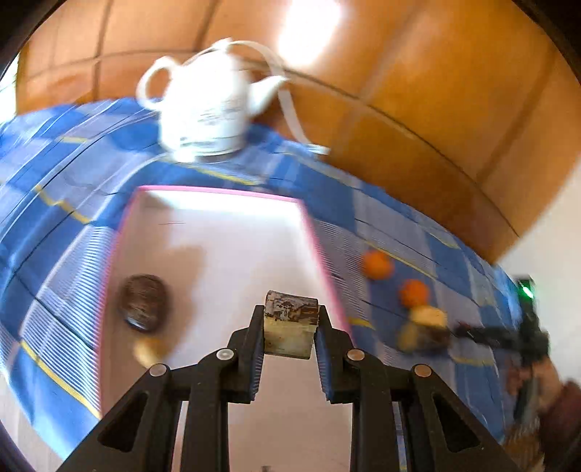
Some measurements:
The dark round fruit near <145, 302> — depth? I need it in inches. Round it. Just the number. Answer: 5
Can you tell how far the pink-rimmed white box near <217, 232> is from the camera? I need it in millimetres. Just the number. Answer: 232
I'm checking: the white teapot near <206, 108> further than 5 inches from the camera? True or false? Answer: True.
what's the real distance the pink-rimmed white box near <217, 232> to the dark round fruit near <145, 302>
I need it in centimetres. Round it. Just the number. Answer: 12
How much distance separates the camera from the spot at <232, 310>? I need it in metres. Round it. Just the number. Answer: 0.18
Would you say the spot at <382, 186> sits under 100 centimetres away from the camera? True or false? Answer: True.
